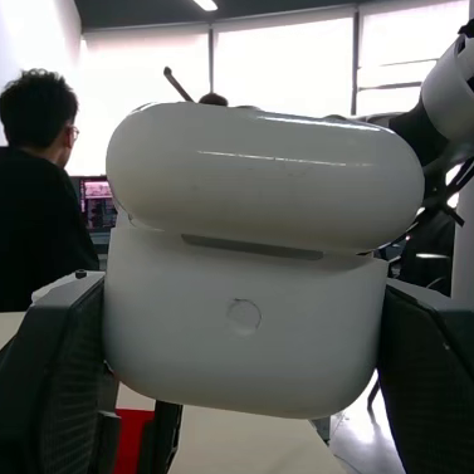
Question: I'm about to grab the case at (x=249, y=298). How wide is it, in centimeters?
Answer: 5

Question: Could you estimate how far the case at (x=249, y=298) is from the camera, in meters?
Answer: 0.08

